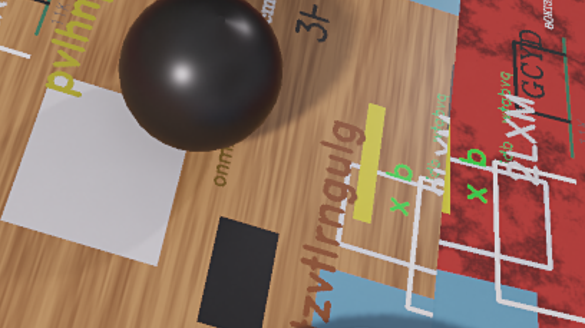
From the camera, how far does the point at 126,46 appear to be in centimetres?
42.3

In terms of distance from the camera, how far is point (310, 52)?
0.506m

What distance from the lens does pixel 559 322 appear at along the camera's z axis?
47.1cm

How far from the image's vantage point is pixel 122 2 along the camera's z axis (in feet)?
1.600

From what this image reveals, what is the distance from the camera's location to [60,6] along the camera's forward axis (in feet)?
1.561

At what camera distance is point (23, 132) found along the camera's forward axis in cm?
43.7

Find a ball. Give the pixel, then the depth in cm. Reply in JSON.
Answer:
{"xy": [200, 69], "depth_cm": 40.6}

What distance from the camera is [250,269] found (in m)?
0.437

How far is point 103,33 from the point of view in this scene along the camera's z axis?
47.5 centimetres
